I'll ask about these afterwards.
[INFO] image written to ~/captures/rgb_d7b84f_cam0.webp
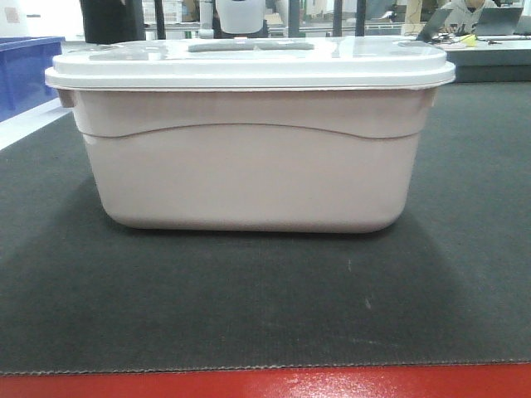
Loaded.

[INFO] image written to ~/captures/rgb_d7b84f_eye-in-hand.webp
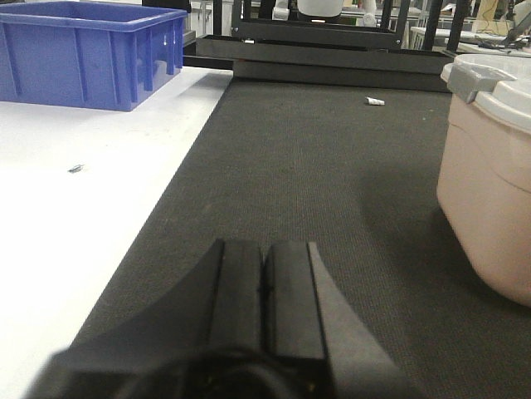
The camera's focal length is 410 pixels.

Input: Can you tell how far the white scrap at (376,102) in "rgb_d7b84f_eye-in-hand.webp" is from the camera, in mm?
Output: 864
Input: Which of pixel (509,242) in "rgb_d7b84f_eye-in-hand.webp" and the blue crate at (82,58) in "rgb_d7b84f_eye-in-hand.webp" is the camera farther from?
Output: blue crate at (82,58) in "rgb_d7b84f_eye-in-hand.webp"
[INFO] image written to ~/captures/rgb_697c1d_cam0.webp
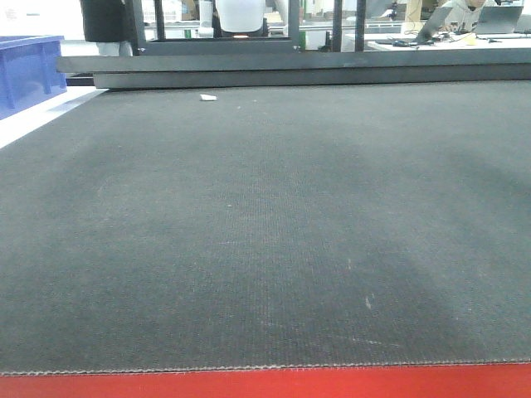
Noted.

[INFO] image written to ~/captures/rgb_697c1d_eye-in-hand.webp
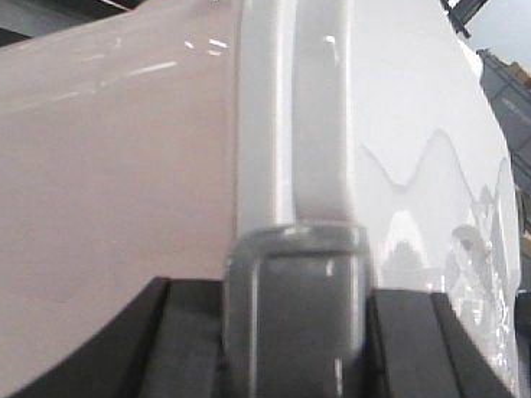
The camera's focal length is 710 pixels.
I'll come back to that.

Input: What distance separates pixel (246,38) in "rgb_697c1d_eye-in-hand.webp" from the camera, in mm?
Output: 119
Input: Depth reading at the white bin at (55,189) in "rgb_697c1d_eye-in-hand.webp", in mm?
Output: 154
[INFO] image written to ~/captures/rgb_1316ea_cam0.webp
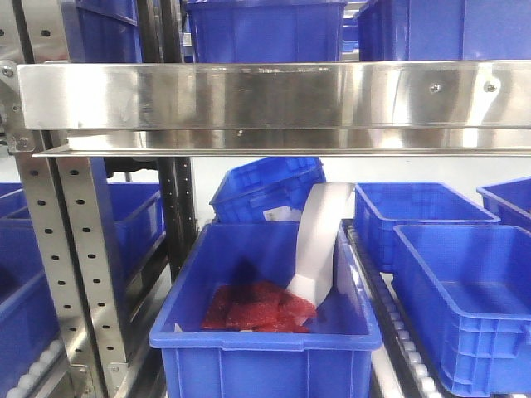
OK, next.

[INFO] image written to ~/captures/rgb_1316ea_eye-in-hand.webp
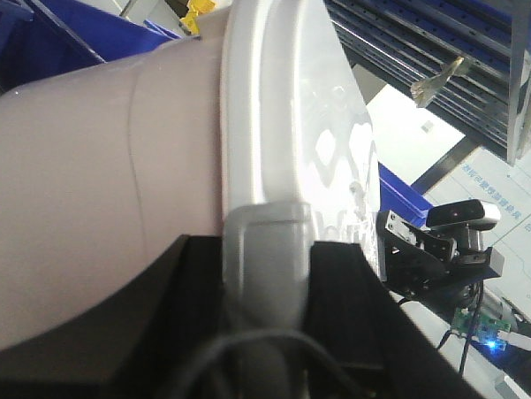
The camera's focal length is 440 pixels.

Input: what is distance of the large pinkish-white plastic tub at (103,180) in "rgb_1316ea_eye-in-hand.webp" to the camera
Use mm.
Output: 143
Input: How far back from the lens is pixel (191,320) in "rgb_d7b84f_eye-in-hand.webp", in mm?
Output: 75
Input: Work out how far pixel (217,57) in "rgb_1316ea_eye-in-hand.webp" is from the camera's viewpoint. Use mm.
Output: 135
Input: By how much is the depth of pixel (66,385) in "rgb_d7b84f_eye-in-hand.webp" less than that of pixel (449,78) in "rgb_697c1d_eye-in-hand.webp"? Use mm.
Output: 144
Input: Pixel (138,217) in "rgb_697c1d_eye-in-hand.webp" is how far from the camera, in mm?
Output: 148
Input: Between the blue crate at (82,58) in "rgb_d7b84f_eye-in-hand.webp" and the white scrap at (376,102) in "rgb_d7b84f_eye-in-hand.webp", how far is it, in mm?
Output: 575
